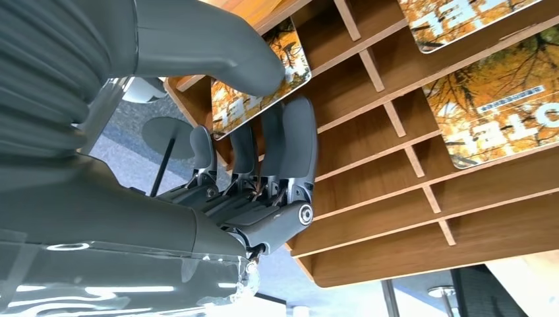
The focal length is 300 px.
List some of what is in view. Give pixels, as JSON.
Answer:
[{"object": "card", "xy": [298, 64]}]

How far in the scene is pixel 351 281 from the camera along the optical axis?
0.16 m

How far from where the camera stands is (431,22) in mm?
87

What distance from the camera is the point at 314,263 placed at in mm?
176

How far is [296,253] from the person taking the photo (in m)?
0.17

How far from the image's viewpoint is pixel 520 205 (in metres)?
0.13

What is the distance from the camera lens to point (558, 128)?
0.279 ft
